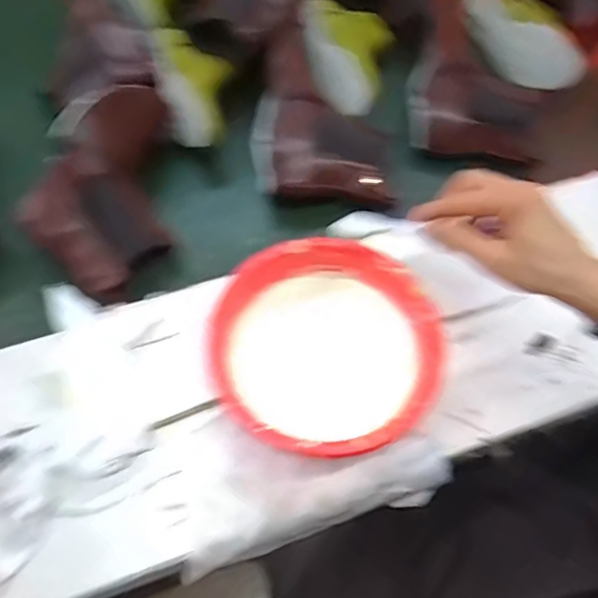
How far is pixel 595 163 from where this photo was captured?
2.119 ft

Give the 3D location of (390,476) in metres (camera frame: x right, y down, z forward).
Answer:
(0.080, 0.154, 0.436)

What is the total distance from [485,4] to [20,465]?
2.709ft

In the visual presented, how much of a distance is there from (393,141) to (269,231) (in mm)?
196

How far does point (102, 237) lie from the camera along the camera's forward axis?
53.4 cm

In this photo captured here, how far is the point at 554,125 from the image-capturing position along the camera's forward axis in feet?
2.13

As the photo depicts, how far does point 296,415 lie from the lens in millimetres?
448

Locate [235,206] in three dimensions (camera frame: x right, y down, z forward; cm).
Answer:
(-7.9, -11.5, 62.4)

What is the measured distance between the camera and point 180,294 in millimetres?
525

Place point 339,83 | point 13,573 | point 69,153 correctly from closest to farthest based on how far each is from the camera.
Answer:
1. point 13,573
2. point 69,153
3. point 339,83

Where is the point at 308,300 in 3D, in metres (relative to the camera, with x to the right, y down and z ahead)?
(0.009, 0.001, 0.460)

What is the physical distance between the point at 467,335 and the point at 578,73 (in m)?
0.43

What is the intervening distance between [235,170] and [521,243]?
39.6 centimetres

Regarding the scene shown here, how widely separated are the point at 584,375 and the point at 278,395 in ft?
0.97

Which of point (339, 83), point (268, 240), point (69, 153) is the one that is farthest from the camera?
point (339, 83)

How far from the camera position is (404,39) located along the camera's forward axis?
2.387 feet

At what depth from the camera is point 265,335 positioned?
1.487 feet

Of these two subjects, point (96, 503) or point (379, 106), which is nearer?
point (96, 503)

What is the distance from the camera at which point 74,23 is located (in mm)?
652

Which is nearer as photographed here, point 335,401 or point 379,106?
point 335,401

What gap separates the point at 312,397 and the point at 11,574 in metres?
0.28

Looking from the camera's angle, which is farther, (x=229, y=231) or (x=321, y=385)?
(x=229, y=231)

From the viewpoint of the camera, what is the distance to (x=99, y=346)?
1.530 feet
